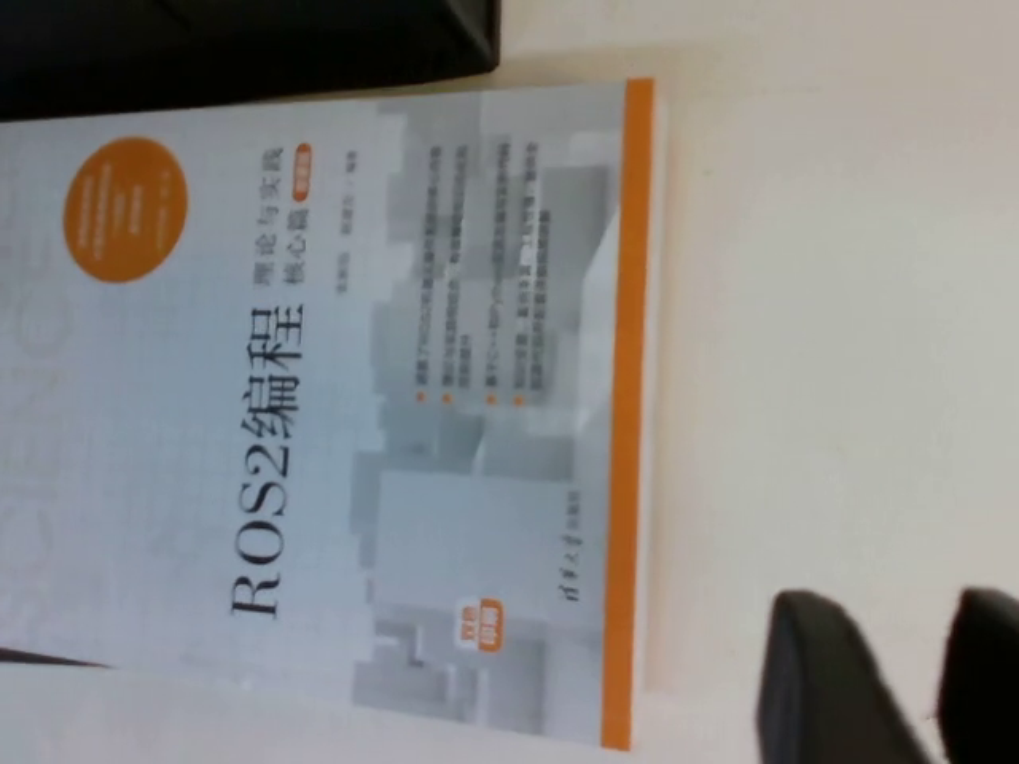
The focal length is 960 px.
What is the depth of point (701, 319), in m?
0.243
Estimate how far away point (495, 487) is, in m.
0.223
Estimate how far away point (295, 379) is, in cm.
24.1
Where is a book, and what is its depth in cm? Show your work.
Pixel: (320, 400)
Opposite edges: (327, 102), (327, 697)
Span in the image = 697 - 102 = 595 px
Real span ~ 14.7 cm
Distance from the camera = focal length * real span / span in the image = 960 * 14.7 / 595 = 23.7 cm
